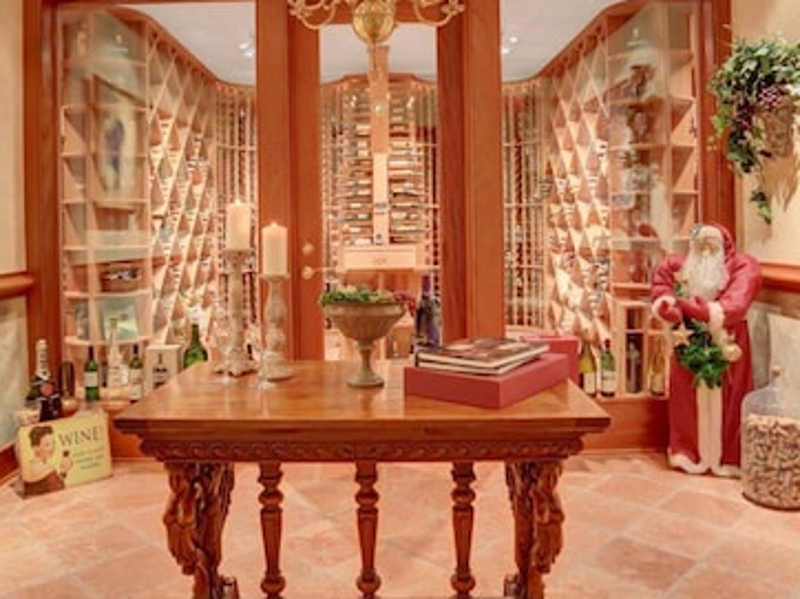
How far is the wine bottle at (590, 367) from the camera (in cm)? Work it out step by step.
Edge pixels: (586, 339), (590, 395)
Physical size: about 28.8 cm
Size in pixels = sqrt((590 - 586)^2 + (395 - 339)^2) = 56 px
Focal length: about 610 px
Distance from the camera = focal length * physical size / size in pixels = 610 * 28.8 / 56 = 313.7 cm
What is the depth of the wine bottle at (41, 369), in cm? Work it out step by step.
Edge pixels: (43, 337), (32, 401)
Physical size: about 30.7 cm
Size in pixels = sqrt((43 - 32)^2 + (401 - 337)^2) = 65 px
Distance from the camera = focal length * physical size / size in pixels = 610 * 30.7 / 65 = 288.1 cm
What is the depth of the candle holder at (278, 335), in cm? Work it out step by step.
Edge pixels: (276, 276), (276, 381)
Physical size: about 29.6 cm
Size in pixels = 381 - 276 = 105 px
Distance from the camera = focal length * physical size / size in pixels = 610 * 29.6 / 105 = 172.0 cm
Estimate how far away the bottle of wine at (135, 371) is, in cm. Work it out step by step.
Edge pixels: (136, 342), (136, 401)
Physical size: about 30.7 cm
Size in pixels = 401 - 342 = 59 px
Distance from the camera = focal length * physical size / size in pixels = 610 * 30.7 / 59 = 317.4 cm
